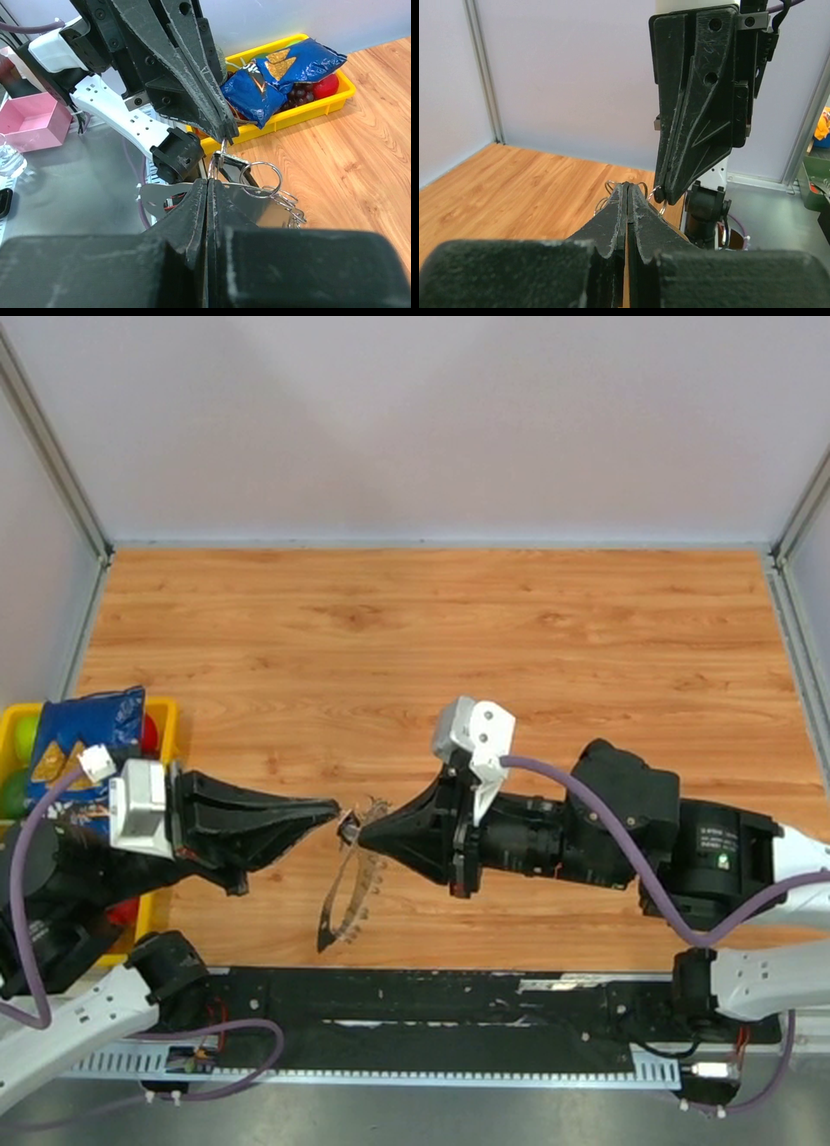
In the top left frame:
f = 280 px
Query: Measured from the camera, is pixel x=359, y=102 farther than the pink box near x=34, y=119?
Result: no
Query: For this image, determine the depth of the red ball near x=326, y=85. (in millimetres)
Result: around 591 millimetres
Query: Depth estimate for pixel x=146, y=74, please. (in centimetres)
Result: around 18.8 centimetres
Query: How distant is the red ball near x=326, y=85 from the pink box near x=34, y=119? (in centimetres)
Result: around 79.6 centimetres
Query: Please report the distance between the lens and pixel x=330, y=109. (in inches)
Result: around 24.2 inches
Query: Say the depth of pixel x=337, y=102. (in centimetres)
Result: around 59.8 centimetres
